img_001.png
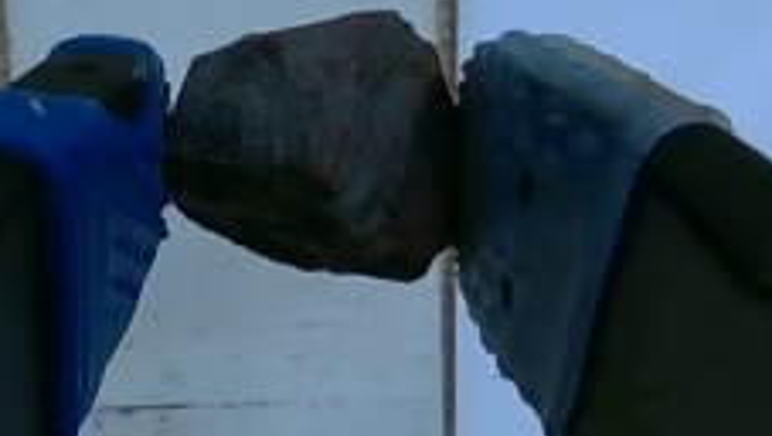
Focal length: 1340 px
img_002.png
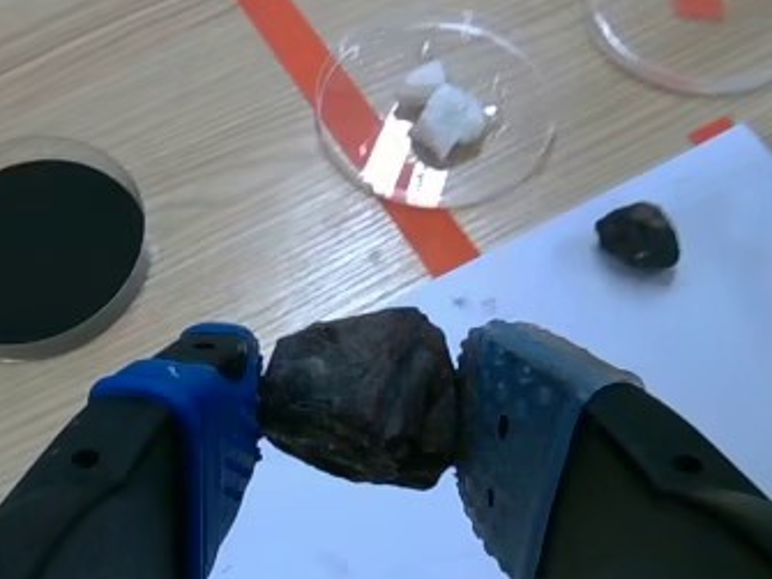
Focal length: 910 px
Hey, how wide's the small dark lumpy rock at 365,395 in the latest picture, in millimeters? 30 millimetres wide.
